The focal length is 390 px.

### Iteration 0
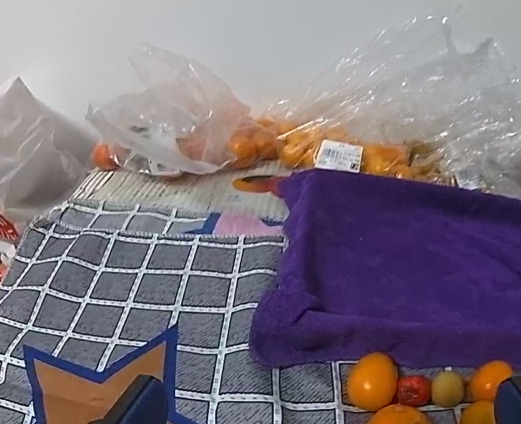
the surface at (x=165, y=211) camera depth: 40.2 centimetres.
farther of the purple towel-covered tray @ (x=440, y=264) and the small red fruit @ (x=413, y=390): The purple towel-covered tray.
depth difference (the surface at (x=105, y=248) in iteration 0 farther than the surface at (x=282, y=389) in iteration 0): 11.6 centimetres.

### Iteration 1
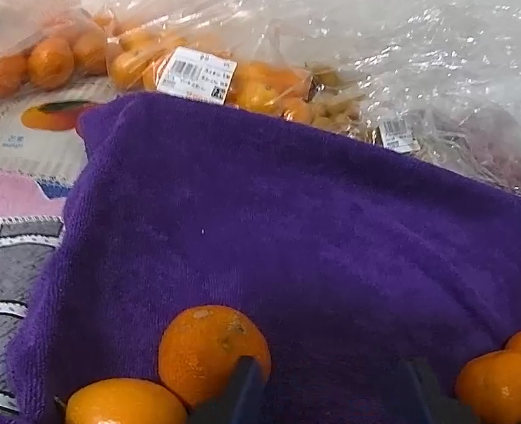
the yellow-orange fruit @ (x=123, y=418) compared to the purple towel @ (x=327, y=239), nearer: The yellow-orange fruit.
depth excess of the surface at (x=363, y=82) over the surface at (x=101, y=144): 10.0 centimetres.
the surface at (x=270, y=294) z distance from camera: 18.5 centimetres.
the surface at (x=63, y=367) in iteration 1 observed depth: 11.1 centimetres.
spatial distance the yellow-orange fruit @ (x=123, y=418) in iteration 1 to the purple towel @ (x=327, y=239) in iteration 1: 15.2 centimetres.
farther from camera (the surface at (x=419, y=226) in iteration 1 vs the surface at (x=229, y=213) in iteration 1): The surface at (x=419, y=226) in iteration 1.
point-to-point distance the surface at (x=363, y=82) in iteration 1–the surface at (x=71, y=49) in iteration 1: 23.4 centimetres.
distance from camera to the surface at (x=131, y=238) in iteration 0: 36.9 centimetres.
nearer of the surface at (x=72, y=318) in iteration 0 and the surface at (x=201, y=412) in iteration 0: The surface at (x=201, y=412) in iteration 0.
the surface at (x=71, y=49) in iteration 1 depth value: 27.2 centimetres.
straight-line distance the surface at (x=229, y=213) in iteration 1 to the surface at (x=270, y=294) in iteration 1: 5.3 centimetres.
